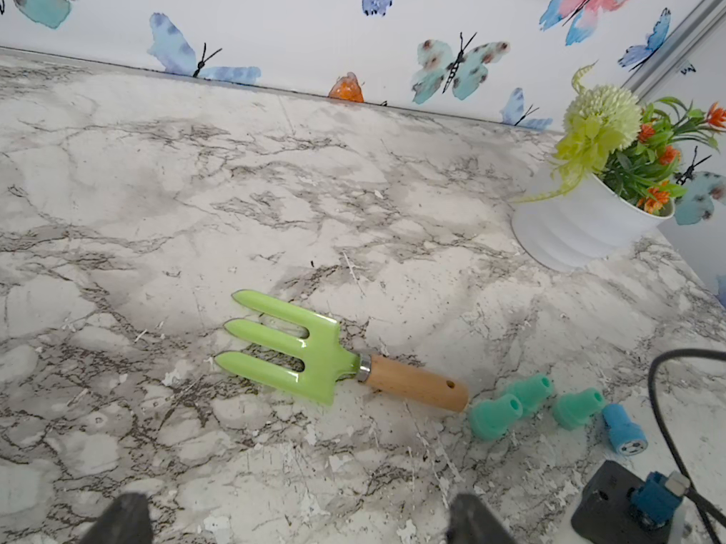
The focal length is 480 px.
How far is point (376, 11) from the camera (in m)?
0.561
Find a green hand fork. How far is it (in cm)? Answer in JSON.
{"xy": [331, 363], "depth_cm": 36.0}
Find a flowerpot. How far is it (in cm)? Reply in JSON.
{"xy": [583, 223], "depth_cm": 49.3}
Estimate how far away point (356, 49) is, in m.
0.591
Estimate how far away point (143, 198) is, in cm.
39.4
